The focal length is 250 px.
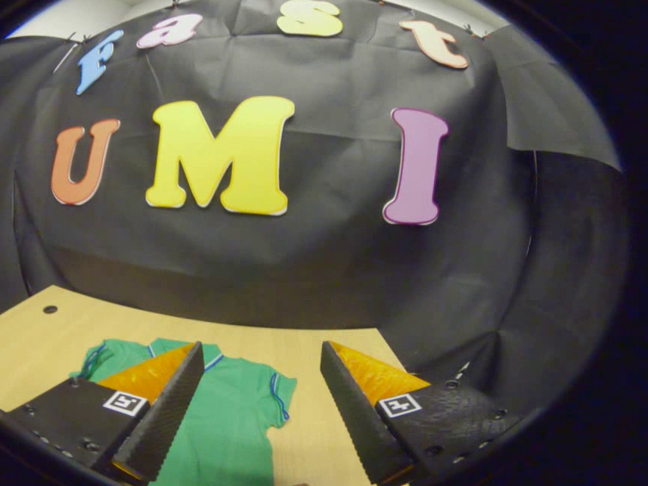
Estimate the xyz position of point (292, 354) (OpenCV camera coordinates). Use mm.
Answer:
(-59, 300, 516)

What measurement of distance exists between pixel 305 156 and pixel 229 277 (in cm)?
37.0

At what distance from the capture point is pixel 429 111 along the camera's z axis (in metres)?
0.522

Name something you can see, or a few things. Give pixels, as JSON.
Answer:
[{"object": "shirt", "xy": [226, 430]}]

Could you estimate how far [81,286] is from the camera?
0.467 m

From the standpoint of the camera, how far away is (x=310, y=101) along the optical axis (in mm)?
491

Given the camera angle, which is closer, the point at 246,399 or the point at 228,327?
the point at 246,399

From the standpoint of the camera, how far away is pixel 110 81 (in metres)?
0.361

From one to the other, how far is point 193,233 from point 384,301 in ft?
1.786

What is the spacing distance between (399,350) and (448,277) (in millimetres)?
281

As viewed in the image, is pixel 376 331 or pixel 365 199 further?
pixel 376 331

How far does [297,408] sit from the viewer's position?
0.348 meters

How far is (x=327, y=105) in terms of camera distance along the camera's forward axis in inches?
19.61

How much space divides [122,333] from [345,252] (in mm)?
605

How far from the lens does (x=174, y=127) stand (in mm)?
441

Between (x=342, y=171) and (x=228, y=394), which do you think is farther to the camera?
(x=342, y=171)

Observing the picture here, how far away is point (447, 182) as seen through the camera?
1.816ft

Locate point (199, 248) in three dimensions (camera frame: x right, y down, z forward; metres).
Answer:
(-0.288, 0.015, 0.512)
